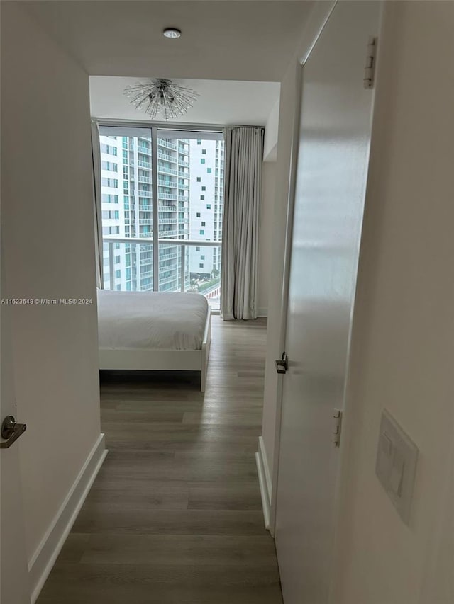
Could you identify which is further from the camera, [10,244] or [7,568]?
[10,244]

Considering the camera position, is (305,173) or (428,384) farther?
(305,173)

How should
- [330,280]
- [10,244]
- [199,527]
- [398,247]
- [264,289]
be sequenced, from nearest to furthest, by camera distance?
[398,247]
[330,280]
[10,244]
[199,527]
[264,289]

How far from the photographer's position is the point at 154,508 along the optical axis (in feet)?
7.04

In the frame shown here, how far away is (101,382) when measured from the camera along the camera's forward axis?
12.3 ft

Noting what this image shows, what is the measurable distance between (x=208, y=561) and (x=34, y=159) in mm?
1897

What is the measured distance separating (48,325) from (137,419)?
1.58 metres

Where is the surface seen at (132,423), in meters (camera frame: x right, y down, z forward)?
(-0.72, 0.92, 3.04)

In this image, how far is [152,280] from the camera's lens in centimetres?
612

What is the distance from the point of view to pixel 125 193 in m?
5.80

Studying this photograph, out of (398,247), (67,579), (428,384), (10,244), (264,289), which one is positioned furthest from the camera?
(264,289)

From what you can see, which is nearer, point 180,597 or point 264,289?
point 180,597

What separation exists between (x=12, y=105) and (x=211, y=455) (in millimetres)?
2218

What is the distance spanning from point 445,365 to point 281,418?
134cm

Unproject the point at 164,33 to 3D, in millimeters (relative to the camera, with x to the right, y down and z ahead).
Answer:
(-258, -1104, 1637)

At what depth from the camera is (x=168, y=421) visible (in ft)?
10.1

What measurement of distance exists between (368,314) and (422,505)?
14.0 inches

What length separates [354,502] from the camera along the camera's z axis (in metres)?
0.86

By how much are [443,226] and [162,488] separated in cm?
223

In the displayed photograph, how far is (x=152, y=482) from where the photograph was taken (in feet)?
7.75

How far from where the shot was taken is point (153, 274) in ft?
20.0

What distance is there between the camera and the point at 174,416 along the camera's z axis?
10.3ft

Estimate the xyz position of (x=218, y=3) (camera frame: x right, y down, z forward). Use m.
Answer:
(-0.03, -1.04, 1.38)
